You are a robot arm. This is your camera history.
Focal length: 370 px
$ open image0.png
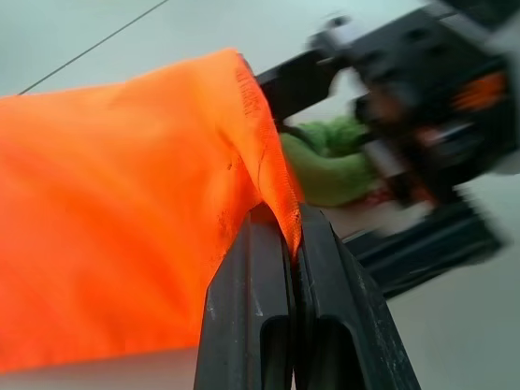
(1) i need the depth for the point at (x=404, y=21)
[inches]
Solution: Roughly 4.7 inches from the viewpoint.
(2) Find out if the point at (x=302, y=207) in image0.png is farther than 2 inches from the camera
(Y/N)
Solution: Y
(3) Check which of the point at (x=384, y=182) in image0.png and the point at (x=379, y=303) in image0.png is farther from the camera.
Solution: The point at (x=384, y=182) in image0.png, by depth.
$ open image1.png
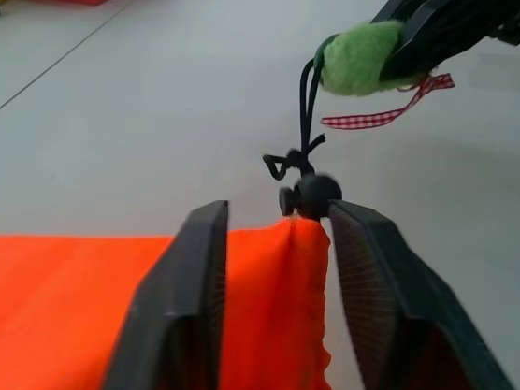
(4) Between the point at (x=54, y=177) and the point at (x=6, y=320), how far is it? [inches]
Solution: approx 4.1 inches
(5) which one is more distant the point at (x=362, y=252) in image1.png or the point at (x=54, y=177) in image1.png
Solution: That would be the point at (x=54, y=177) in image1.png.
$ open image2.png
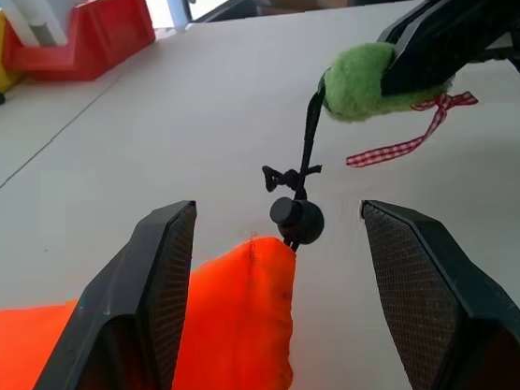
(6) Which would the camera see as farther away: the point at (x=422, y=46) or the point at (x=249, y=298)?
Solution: The point at (x=422, y=46) is farther.
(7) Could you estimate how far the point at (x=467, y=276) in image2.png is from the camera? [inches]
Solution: I'd estimate 2.6 inches.
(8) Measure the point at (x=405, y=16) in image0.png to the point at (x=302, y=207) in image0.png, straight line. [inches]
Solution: Around 3.1 inches, point to point.
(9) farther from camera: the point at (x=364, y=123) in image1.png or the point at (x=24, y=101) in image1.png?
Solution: That would be the point at (x=24, y=101) in image1.png.
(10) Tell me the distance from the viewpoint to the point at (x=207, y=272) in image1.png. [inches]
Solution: Roughly 2.7 inches.
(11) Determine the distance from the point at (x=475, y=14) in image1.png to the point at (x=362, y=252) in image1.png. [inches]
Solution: Best guess: 4.6 inches.
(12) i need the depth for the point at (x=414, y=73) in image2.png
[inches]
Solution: About 5.4 inches from the camera.
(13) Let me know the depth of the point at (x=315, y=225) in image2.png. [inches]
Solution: 4.9 inches or so.
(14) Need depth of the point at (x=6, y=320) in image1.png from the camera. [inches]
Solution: That's 4.6 inches.
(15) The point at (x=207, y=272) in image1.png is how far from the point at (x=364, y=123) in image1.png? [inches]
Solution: I'd say 5.8 inches.
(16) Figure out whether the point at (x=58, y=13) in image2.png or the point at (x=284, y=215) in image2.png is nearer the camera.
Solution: The nearer one is the point at (x=284, y=215) in image2.png.
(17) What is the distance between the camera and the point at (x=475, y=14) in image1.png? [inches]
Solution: The point at (x=475, y=14) in image1.png sits about 5.5 inches away.
